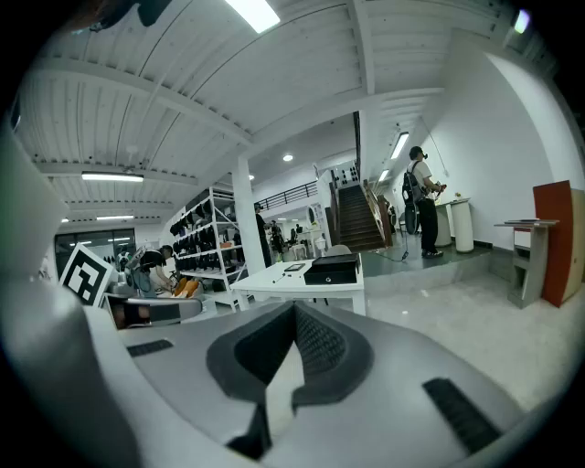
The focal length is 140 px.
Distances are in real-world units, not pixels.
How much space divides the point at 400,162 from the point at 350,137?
12.574 ft

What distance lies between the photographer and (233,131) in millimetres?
1808

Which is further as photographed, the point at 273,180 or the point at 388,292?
the point at 273,180

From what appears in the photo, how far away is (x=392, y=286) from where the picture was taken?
5.137 ft

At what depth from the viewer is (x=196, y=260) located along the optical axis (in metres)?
2.297

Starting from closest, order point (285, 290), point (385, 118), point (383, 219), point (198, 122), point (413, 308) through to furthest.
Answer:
1. point (285, 290)
2. point (413, 308)
3. point (198, 122)
4. point (385, 118)
5. point (383, 219)

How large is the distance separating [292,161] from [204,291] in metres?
7.712

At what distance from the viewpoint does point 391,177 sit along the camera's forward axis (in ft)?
15.056

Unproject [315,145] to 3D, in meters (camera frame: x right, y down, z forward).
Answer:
(1.174, -4.965, 6.927)

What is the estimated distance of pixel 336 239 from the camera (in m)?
3.785

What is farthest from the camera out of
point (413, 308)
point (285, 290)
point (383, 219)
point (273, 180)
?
point (273, 180)

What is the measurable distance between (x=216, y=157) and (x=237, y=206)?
134.2cm

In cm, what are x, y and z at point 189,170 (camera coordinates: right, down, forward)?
(-251.5, -152.2, 265.1)

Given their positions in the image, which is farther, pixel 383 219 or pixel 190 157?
pixel 383 219

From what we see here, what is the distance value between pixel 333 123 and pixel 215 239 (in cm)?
706.1

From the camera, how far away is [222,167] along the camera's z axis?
2633 millimetres

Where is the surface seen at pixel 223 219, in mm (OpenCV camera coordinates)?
(-1296, -259, 2332)

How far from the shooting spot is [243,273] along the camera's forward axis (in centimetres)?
249.3

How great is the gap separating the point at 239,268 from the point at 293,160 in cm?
732.4

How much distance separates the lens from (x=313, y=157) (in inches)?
286.46

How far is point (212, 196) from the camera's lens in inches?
78.87

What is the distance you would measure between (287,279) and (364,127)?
3.306 metres

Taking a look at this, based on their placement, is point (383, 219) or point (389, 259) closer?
point (389, 259)
